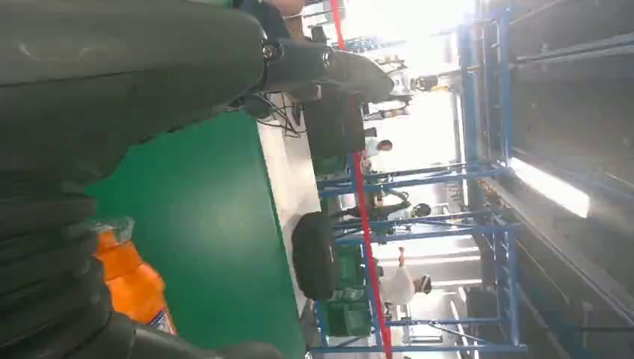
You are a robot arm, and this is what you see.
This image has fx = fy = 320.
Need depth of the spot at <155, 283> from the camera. 33.7 centimetres
